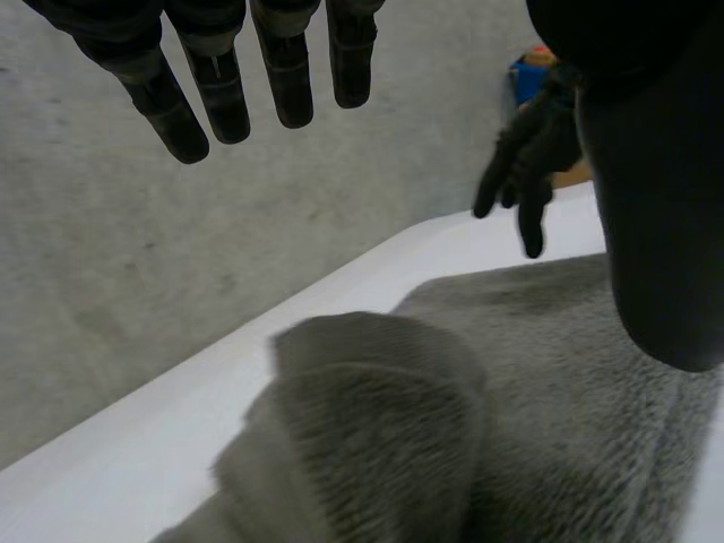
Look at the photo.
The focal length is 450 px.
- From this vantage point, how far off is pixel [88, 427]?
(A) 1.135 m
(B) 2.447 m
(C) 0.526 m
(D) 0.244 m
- (C)
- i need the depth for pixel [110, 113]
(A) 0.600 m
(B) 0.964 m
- (A)
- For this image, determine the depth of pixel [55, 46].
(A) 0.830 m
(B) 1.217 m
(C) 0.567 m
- (C)
